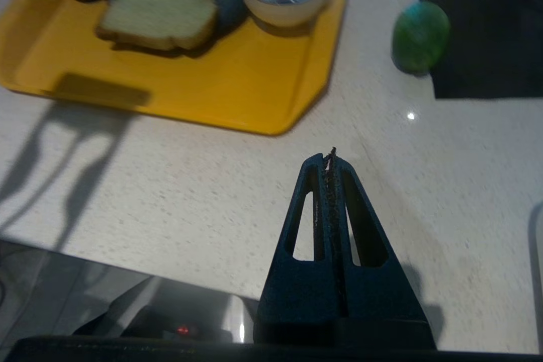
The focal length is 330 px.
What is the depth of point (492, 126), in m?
0.364
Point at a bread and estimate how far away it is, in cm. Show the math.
Pixel: (155, 24)
Opposite edges: (98, 25), (214, 25)
Span in the image = 214 - 98 = 116 px
True span ≈ 14.1 cm
Depth = focal length · true span / span in the image = 330 · 14.1 / 116 = 40.1 cm
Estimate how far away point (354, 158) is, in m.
0.354
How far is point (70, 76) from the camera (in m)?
0.405
